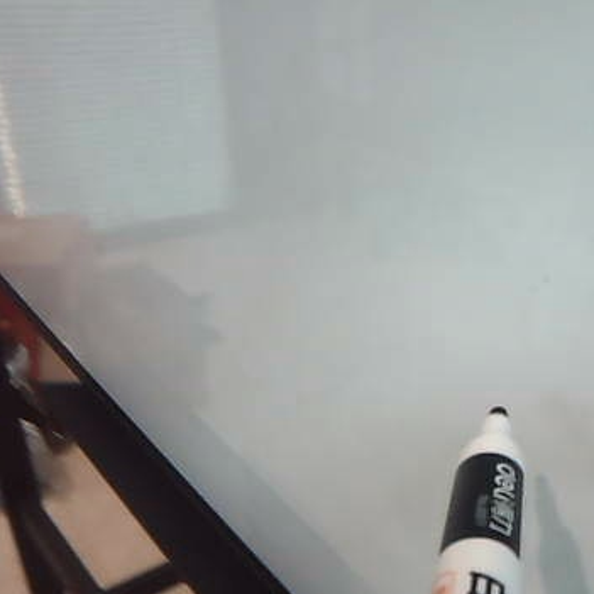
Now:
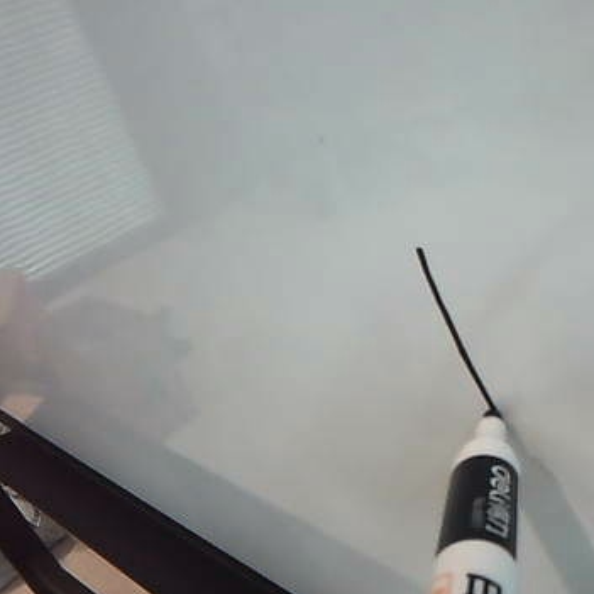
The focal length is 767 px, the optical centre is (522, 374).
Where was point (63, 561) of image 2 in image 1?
[50, 501]
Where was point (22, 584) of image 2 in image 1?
[0, 513]
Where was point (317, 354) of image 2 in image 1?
[459, 427]
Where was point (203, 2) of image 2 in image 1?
[500, 148]
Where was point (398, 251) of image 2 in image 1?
[583, 378]
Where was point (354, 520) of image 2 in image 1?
[419, 572]
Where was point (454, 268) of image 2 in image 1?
out of view
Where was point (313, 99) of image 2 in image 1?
[563, 247]
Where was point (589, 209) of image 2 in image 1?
out of view
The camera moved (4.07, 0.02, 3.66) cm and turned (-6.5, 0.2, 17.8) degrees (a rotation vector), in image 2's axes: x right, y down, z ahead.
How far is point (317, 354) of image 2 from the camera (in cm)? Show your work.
Same point in image 1: (459, 427)
Lens distortion: small
With the camera's turn undone = (459, 427) rotated by (6.5, -0.2, -17.8) degrees = (462, 358)
Shift in x = 462 − 317 = 145 px
Pixels from centre = 462 − 522 = -60 px
Depth = (focal length × move right − pixels from centre × move ahead) / shift = (767 × 4.07 − (-60) × 3.66) / 145 = (3121.69 − (-219.6)) / 145 = 3341.29 / 145 = 23.0 cm
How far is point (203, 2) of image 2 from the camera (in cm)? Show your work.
Same point in image 1: (500, 148)
Lens distortion: small
With the camera's turn undone = (500, 148) rotated by (6.5, -0.2, -17.8) degrees = (412, 70)
Shift in x = 412 − 203 = 209 px
Pixels from centre = 412 − 522 = -110 px
Depth = (focal length × move right − pixels from centre × move ahead) / shift = (767 × 4.07 − (-110) × 3.66) / 209 = (3121.69 − (-402.6)) / 209 = 3524.29 / 209 = 16.9 cm
